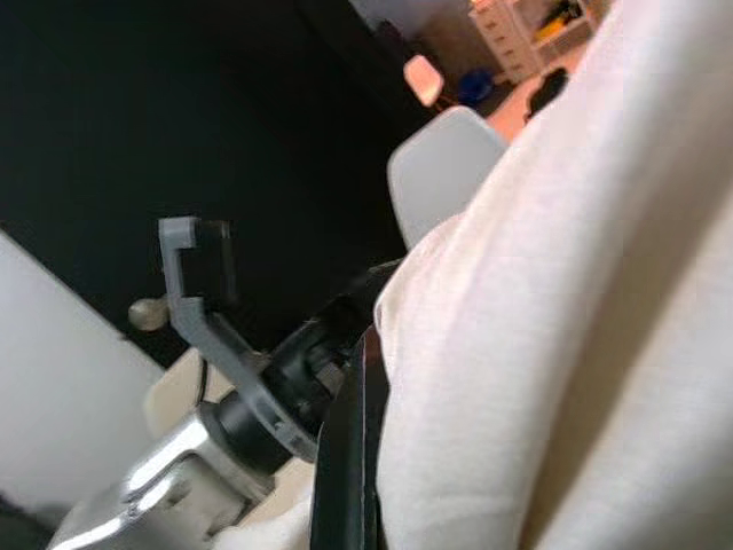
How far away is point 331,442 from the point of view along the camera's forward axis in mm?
73

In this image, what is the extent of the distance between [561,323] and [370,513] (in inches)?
1.50

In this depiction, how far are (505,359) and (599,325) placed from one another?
1.3 cm

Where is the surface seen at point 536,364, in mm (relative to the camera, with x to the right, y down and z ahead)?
(19, 10, 51)

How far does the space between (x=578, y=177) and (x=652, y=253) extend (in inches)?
0.53

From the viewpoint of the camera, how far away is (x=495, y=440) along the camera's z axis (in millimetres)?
55

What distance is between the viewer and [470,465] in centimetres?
5.7

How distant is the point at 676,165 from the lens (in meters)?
0.050

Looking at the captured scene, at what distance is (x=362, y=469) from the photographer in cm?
6.9

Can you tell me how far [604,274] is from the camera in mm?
51

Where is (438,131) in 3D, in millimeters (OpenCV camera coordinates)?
(130, -265, 869)

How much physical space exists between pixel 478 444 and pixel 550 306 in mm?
19

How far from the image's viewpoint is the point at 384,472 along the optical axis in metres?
0.066

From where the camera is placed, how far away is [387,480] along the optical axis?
6.4 centimetres

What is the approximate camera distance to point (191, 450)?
0.193 m

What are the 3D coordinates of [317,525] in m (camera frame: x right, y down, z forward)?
(-0.007, 0.036, 0.066)
